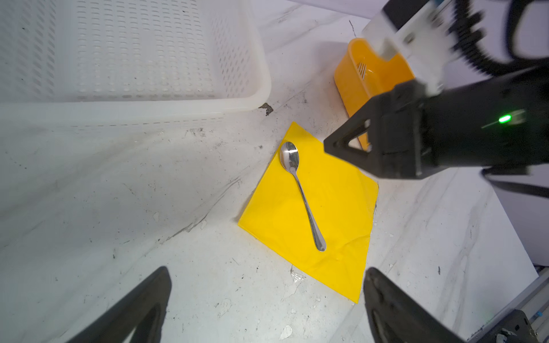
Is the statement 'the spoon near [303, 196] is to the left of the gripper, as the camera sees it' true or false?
false
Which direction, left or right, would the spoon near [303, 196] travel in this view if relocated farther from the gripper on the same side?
right
